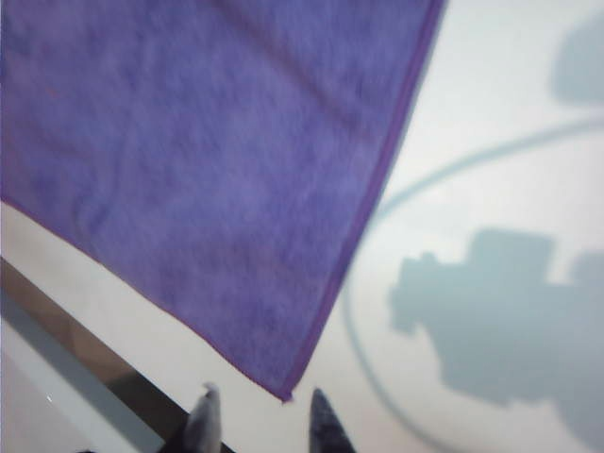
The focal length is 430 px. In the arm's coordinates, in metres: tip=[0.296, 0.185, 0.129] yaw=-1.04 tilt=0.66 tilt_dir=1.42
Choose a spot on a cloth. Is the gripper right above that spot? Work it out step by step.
Cloth: at (204, 143)
Spot straight below the gripper: (406, 290)
Gap right in the image ~ -0.104 m
Gap up in the image ~ 0.058 m
Image right, in the arm's axes = (cos(yaw), sin(yaw)) = (cos(-1.04), sin(-1.04)) = (0.506, -0.862)
Image up, in the arm's axes = (-sin(yaw), cos(yaw)) = (0.862, 0.506)
Move = gap right * image right + gap up * image up = -0.104 * (0.506, -0.862) + 0.058 * (0.862, 0.506) = (-0.003, 0.119) m
Target = tip + move = (0.296, 0.185) + (-0.003, 0.119) = (0.293, 0.304) m
Length of the move = sqrt((-0.003)**2 + 0.119**2) = 0.119 m
Lined up (within 0.02 m)? 0.119 >= 0.02, so no
